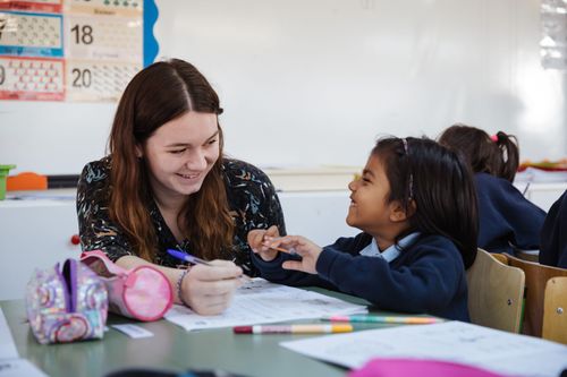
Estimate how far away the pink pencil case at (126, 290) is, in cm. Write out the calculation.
Edge pixels: (80, 261), (172, 289)
Physical size across the view ≈ 15.3 cm
Size in pixels = √((172 − 80)² + (289 − 261)²) = 96 px
Focal length ≈ 740 px
Depth = focal length × physical size ÷ size in pixels = 740 × 15.3 ÷ 96 = 117.9 cm
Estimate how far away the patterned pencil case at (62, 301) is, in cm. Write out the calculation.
Edge pixels: (67, 258), (67, 342)
Physical size across the view ≈ 11.9 cm
Size in pixels = 342 − 258 = 84 px
Depth = focal length × physical size ÷ size in pixels = 740 × 11.9 ÷ 84 = 104.8 cm
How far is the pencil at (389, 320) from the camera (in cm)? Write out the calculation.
Edge pixels: (324, 318), (441, 321)
Physical size across the view ≈ 18.3 cm
Size in pixels = √((441 − 324)² + (321 − 318)²) = 117 px
Depth = focal length × physical size ÷ size in pixels = 740 × 18.3 ÷ 117 = 115.7 cm
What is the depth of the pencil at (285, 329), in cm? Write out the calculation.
Edge pixels: (233, 328), (354, 328)
Physical size across the view ≈ 17.8 cm
Size in pixels = 354 − 233 = 121 px
Depth = focal length × physical size ÷ size in pixels = 740 × 17.8 ÷ 121 = 108.9 cm
